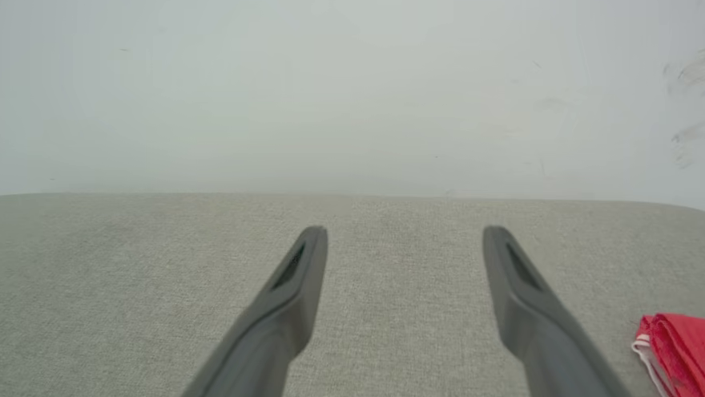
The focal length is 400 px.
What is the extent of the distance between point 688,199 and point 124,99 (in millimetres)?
945

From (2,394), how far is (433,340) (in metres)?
0.300

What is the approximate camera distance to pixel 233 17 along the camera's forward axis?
58.8 centimetres

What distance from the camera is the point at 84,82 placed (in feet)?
2.291

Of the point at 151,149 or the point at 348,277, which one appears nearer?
the point at 348,277

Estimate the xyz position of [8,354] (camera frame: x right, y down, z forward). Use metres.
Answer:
(-0.259, 0.118, 0.309)

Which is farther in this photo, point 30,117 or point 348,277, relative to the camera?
point 30,117

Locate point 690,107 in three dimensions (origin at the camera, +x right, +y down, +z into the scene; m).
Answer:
(0.484, -0.134, 0.504)

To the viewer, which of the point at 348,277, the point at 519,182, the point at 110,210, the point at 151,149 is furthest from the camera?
the point at 151,149

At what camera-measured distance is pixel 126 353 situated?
0.296 meters

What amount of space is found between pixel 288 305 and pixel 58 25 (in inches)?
30.78

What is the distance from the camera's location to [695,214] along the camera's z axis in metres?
0.406

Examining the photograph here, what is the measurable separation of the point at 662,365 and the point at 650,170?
471 millimetres

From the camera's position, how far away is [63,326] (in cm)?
32.9

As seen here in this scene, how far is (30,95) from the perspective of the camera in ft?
2.416

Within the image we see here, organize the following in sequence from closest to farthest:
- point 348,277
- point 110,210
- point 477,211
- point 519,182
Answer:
1. point 348,277
2. point 477,211
3. point 110,210
4. point 519,182

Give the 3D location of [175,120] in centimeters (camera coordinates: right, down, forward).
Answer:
(-29.5, -13.0, 69.6)

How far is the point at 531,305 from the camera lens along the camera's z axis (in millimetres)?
74

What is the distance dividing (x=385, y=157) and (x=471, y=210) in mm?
240

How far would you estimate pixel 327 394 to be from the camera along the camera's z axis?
0.245 metres

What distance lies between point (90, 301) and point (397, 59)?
46.1cm

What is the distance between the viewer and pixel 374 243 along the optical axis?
0.384 m

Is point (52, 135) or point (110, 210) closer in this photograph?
point (110, 210)
